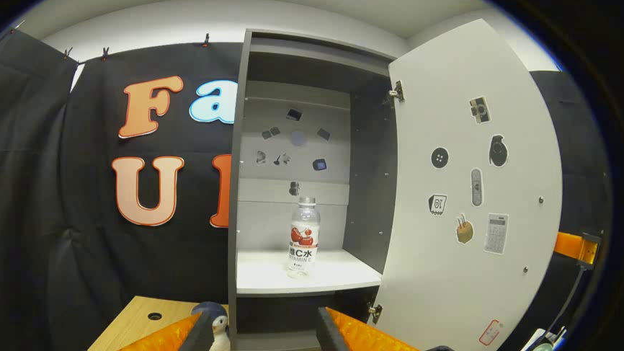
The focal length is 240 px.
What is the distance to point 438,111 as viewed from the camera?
39.1cm

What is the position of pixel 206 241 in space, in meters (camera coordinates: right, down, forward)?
(-0.394, 0.280, 0.766)

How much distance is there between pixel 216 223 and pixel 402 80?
2.611ft

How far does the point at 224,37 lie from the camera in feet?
2.934

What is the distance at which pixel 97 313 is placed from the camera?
19.87 inches

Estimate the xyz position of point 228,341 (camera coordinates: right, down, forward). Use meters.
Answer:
(-0.204, 0.508, 0.440)

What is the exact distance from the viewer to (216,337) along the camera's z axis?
0.425 m

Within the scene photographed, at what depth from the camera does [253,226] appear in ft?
2.217

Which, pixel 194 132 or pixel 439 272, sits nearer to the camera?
pixel 439 272

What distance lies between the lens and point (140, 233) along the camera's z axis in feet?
2.254

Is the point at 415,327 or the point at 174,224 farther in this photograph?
the point at 174,224

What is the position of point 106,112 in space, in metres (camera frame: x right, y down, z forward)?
(-0.853, -0.374, 0.675)

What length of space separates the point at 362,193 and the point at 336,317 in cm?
56.9

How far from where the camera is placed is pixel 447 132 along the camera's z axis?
371mm

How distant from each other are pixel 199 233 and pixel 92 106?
85.4 centimetres

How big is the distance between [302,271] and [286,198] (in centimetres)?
28.3

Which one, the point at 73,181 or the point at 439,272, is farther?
the point at 73,181

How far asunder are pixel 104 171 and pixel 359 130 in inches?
39.14

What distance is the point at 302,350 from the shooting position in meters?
0.406

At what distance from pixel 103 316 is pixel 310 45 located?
4.685 feet

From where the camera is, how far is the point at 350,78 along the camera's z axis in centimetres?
61.4
